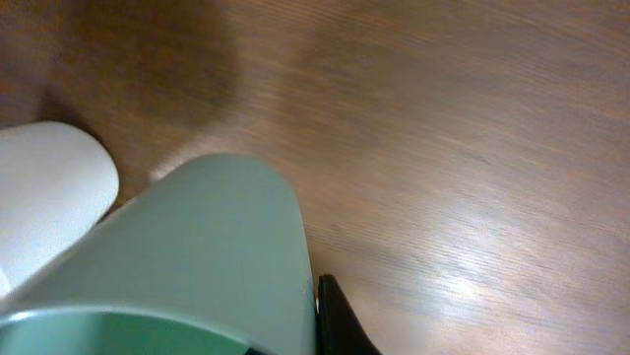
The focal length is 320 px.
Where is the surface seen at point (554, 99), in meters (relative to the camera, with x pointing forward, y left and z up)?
(0.146, -0.110, 0.036)

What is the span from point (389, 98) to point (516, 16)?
6.1 cm

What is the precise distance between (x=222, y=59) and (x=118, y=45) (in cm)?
5.2

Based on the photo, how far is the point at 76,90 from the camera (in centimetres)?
16.6

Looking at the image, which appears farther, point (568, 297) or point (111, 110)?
point (568, 297)

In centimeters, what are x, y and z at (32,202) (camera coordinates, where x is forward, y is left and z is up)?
(13.1, 11.8, -1.0)

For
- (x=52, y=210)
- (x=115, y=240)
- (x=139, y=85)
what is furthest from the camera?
(x=139, y=85)

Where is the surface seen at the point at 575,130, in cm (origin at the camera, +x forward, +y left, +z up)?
(15.1, -12.4, 2.3)

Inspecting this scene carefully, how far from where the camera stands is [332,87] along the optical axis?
15.3cm

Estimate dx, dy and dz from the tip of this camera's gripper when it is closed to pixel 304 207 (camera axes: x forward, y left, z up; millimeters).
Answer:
(90, 6, 17)

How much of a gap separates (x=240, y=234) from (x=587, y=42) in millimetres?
161

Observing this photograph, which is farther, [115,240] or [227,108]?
[227,108]

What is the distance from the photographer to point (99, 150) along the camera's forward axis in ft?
0.574

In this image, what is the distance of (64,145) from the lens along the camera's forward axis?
0.522ft

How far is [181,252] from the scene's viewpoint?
2.56 inches

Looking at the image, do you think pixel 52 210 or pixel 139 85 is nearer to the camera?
pixel 52 210

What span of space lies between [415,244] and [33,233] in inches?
7.31

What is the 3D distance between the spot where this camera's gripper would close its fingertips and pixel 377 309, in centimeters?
14.0

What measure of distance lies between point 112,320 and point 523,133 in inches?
7.36

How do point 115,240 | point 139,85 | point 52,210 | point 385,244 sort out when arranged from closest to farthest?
point 115,240, point 52,210, point 139,85, point 385,244

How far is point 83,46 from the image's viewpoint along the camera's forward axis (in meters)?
0.155

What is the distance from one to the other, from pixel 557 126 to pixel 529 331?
145 millimetres

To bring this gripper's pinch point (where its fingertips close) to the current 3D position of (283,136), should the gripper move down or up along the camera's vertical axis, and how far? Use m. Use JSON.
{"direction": "up", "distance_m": 0.055}

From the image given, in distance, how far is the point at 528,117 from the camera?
151 millimetres

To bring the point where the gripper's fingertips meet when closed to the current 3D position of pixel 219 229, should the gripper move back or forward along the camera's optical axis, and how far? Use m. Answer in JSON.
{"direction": "back", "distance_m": 0.018}

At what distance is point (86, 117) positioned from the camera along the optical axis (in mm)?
173

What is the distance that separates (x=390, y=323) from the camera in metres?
0.222
